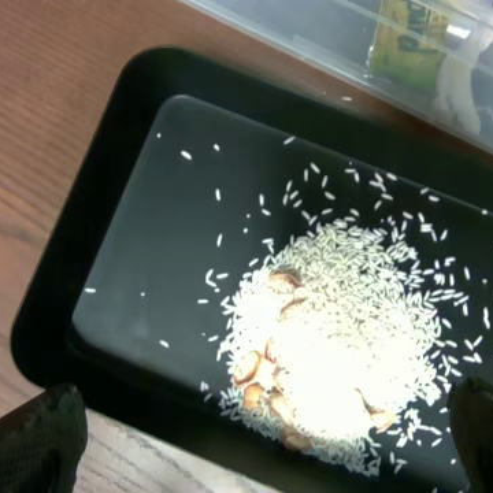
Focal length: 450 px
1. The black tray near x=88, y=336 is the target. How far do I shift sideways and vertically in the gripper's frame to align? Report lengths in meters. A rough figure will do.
The sideways and vertical offset from the gripper's axis to the black tray near x=88, y=336 is 0.10 m left and 0.09 m down.
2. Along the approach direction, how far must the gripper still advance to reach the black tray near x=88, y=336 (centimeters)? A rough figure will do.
14 cm from the fingertips.
